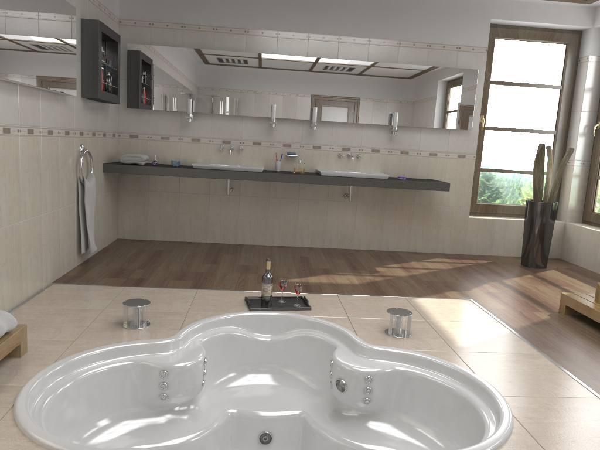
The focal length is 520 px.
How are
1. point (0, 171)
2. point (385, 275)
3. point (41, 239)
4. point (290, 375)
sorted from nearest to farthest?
point (0, 171) < point (290, 375) < point (41, 239) < point (385, 275)

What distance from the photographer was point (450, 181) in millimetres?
5431

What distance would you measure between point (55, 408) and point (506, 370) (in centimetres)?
212

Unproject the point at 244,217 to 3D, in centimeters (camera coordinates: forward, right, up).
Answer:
(533, -57, 8)

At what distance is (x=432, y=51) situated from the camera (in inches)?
205

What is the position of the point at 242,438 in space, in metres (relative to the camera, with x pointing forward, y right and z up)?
(2.83, -0.31, -1.16)

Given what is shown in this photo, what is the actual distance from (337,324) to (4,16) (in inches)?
95.3

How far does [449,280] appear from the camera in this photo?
4.39 metres

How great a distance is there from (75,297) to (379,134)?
329 centimetres

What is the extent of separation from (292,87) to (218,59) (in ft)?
2.49

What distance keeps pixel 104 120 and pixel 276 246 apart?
6.67 feet

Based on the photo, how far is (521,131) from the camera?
5575 millimetres

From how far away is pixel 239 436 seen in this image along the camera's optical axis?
283 cm

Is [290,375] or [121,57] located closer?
[290,375]

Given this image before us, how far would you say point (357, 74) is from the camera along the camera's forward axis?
5.11 m

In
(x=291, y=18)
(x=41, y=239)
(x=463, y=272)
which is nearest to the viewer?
(x=41, y=239)

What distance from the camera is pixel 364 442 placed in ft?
8.55

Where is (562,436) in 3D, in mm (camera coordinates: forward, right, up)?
(2018, 1019, -823)

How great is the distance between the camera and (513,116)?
556cm

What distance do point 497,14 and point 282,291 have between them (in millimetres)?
3724

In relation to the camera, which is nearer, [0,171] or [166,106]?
[0,171]

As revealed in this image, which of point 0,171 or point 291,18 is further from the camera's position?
point 291,18

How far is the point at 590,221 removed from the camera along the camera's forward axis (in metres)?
5.43
